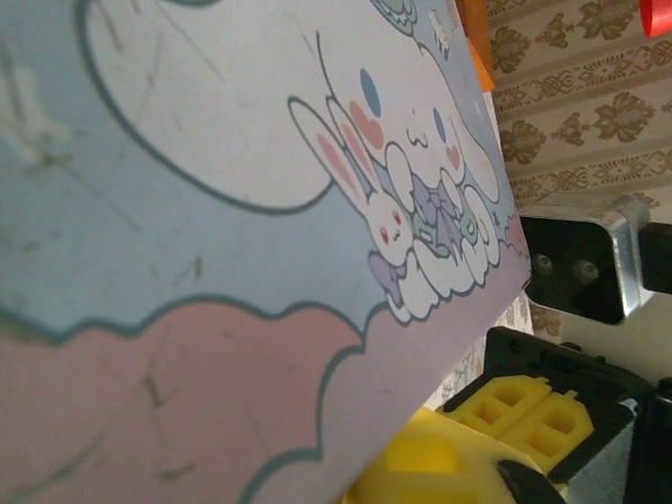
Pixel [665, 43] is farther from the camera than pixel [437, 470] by 0.496 meters.
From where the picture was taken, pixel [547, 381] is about 0.161 meters away.
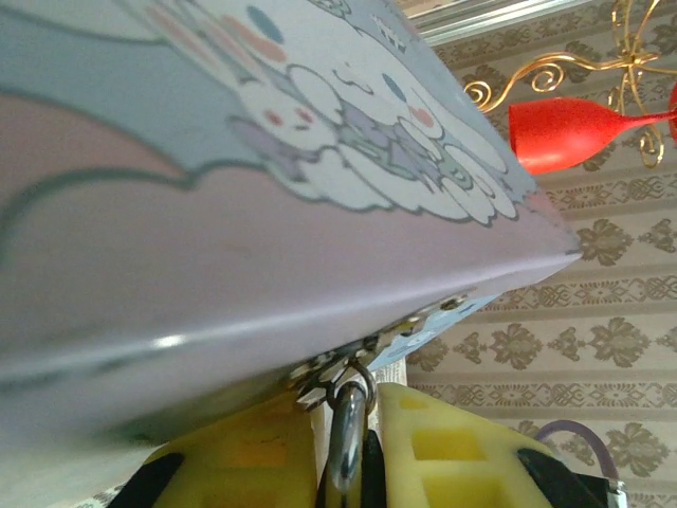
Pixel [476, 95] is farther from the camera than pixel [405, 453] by 0.470 meters.
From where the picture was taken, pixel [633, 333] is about 0.560 meters away.
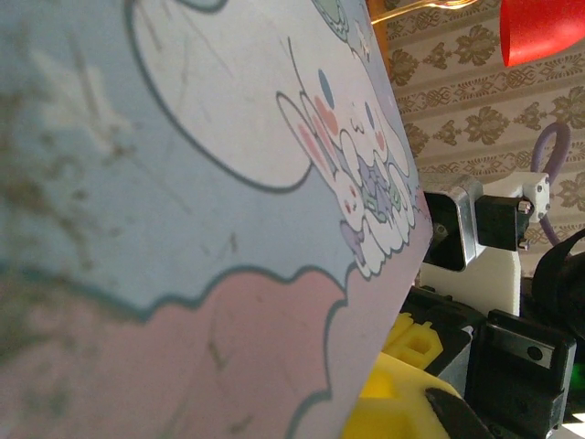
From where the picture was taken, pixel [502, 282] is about 0.171 meters away.
